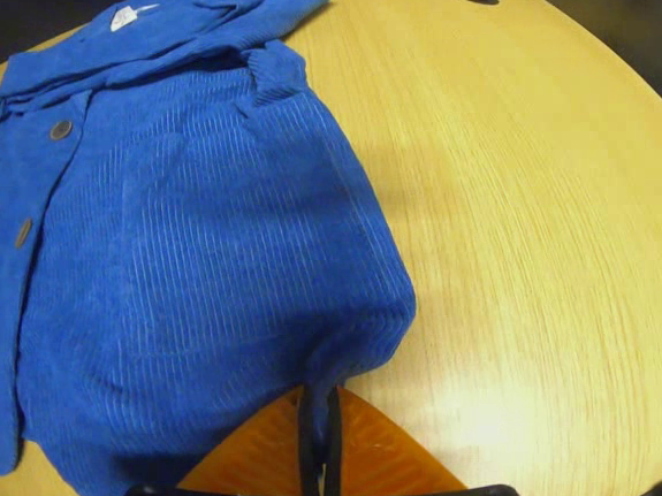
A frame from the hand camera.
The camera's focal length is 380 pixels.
Input: Ranking pixel column 246, row 5 and pixel column 572, row 245 by distance from the camera, which comes out farther?
Output: pixel column 246, row 5
Input: Ranking pixel column 320, row 376 and pixel column 303, row 445 by distance from the camera, which comes out farther?
Output: pixel column 320, row 376
Input: For the log: distance between pixel column 320, row 376 and pixel column 572, row 245? [cm] Just the number.
Output: 15.0
Input: Compute the norm of the vector from pixel column 334, row 145 to pixel column 377, row 193. [cm] Just the number.
Output: 3.8
Input: Pixel column 377, row 193 closer than 10 cm to the lens?
Output: no
Input: Between pixel column 246, row 5 and pixel column 591, row 163, how far is it? [cm] Just the number.
Output: 32.6
